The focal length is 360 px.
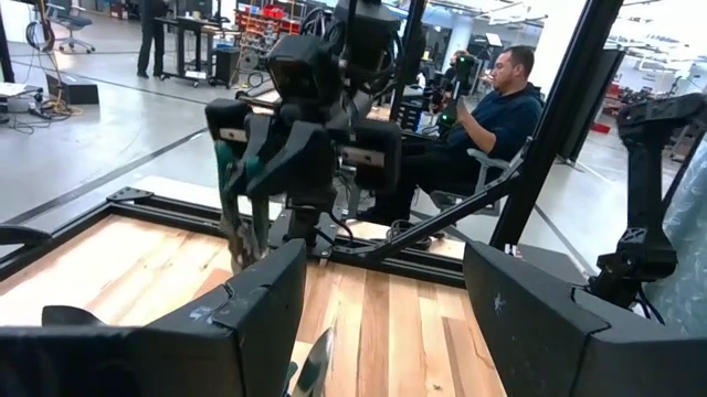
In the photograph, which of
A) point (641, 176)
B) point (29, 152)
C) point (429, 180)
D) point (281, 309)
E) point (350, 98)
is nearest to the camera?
point (281, 309)

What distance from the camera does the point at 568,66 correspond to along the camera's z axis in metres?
0.509

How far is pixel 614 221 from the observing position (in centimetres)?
318.1

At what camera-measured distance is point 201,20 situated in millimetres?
4279

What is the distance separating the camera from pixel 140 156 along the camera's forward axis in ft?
8.912

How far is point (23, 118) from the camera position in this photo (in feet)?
9.569

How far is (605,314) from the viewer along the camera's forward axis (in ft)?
0.208

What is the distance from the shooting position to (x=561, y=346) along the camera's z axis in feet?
0.213

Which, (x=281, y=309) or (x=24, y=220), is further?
(x=24, y=220)

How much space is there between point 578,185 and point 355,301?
4139mm

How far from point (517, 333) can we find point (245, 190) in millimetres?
231

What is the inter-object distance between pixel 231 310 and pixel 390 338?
1.669 feet

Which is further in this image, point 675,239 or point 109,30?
point 109,30

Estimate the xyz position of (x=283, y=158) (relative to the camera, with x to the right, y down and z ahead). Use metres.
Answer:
(-0.057, -0.034, 0.283)

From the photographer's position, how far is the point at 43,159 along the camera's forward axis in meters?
2.416

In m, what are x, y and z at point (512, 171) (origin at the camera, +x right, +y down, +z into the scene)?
(0.255, -0.049, 0.583)

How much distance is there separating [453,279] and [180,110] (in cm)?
397.5
